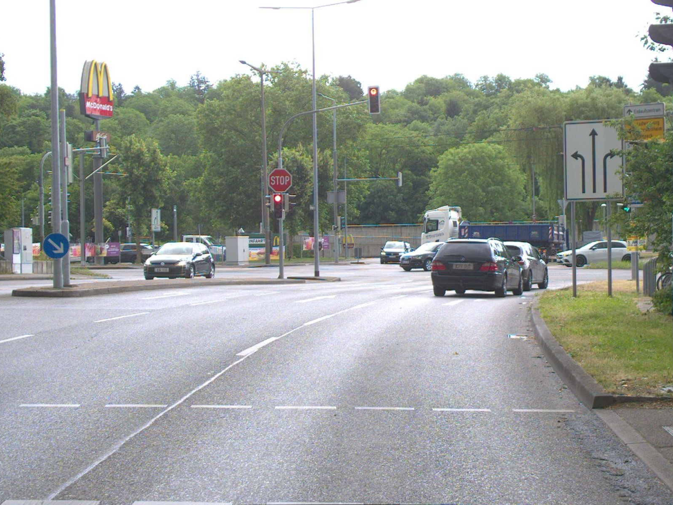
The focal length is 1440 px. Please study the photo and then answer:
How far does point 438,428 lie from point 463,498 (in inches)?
111

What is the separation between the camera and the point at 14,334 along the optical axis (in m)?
19.4

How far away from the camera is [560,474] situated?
8951 mm

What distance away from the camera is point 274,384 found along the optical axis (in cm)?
1375

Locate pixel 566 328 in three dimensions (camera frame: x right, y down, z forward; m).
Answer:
(3.27, 1.07, 20.43)

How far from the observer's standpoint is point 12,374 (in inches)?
571

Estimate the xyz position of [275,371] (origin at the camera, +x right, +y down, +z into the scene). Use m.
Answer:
(-0.64, 1.23, 14.96)

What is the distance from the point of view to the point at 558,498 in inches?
322

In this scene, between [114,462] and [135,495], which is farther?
[114,462]

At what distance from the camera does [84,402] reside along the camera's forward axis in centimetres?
1217

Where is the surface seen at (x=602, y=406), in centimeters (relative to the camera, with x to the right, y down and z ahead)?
(219, 126, 1187)

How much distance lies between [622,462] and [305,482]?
2243mm

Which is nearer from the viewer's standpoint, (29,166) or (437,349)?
(437,349)

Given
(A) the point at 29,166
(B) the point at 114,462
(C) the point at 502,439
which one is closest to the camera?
(B) the point at 114,462

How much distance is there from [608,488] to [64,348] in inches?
402

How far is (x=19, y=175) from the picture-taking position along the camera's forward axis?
5769cm

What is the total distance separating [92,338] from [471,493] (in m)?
11.7

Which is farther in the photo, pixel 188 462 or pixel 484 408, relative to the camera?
pixel 484 408

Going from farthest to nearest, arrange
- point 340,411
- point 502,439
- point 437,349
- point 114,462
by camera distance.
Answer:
point 437,349 → point 340,411 → point 502,439 → point 114,462

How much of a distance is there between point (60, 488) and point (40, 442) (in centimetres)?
185

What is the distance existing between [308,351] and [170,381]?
3.82 m

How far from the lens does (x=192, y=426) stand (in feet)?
35.7

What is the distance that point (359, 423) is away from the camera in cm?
1107
